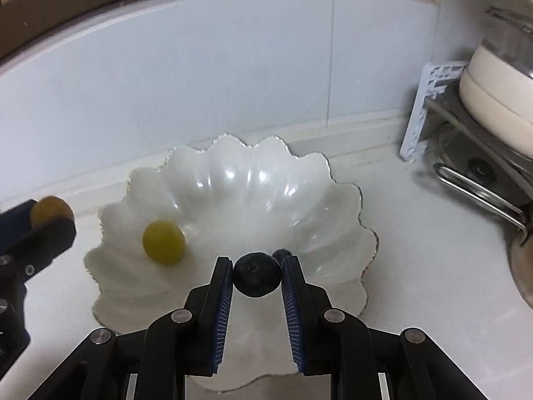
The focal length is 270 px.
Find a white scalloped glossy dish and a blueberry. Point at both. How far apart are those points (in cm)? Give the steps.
White scalloped glossy dish: pixel (236, 199), depth ≈ 34.0 cm
Blueberry: pixel (256, 271), depth ≈ 11.4 cm
Offset across the image ≈ 3.5 cm
Depth offset = 34.0 - 11.4 = 22.6 cm
Distance = sqrt(offset across the image^2 + depth offset^2) = sqrt(3.5^2 + 22.6^2) = 22.9 cm
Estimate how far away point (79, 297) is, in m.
0.267
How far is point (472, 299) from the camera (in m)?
0.224
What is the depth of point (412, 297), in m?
0.242
